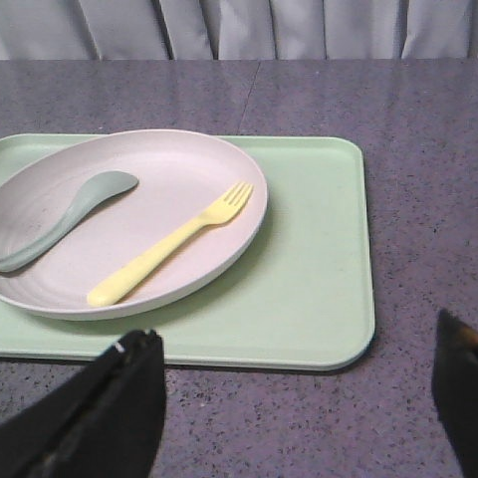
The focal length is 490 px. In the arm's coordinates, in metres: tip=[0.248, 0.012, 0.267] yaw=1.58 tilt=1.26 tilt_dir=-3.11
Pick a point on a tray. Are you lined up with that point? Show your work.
Tray: pixel (309, 289)
Going straight down, the gripper lands: below the image
Offset right in the image ≈ 0.002 m
Offset up in the image ≈ 0.174 m
Image right, in the arm's axes = (cos(yaw), sin(yaw)) = (cos(1.58), sin(1.58)) = (-0.009, 1.000)
Image up, in the arm's axes = (-sin(yaw), cos(yaw)) = (-1.000, -0.009)
Move = offset right · image right + offset up · image up = 0.002 · (-0.009, 1.000) + 0.174 · (-1.000, -0.009) = (-0.174, 0.000) m
Target = tip + move = (0.248, 0.012) + (-0.174, 0.000) = (0.074, 0.012) m
Distance to move = √((-0.174)² + 0.000²) = 0.174 m
Lined up (within 0.02 m)? 0.174 ≥ 0.02, so no
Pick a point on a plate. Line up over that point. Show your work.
Plate: pixel (120, 224)
Going straight down, the gripper lands: below the image
Offset right in the image ≈ -0.152 m
Offset up in the image ≈ 0.250 m
Image right, in the arm's axes = (cos(yaw), sin(yaw)) = (cos(1.58), sin(1.58)) = (-0.009, 1.000)
Image up, in the arm's axes = (-sin(yaw), cos(yaw)) = (-1.000, -0.009)
Move = offset right · image right + offset up · image up = -0.152 · (-0.009, 1.000) + 0.250 · (-1.000, -0.009) = (-0.249, -0.154) m
Target = tip + move = (0.248, 0.012) + (-0.249, -0.154) = (-0.001, -0.142) m
Distance to move = √((-0.249)² + (-0.154)²) = 0.293 m
Already lined up (within 0.02 m)? 0.293 ≥ 0.02, so no
